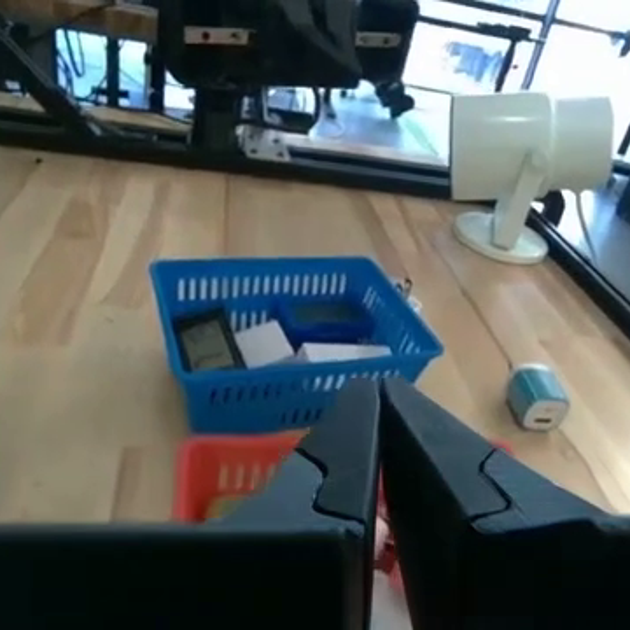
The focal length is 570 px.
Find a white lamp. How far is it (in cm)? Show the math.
Pixel: (531, 137)
Edge pixels: (532, 93), (532, 263)
Span in the image = 263 − 93 = 170 px
True span ≈ 16.6 cm
Depth = focal length × true span / span in the image = 570 × 16.6 / 170 = 55.7 cm
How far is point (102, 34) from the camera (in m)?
1.450
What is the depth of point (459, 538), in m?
0.062
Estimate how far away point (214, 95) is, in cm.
60.3
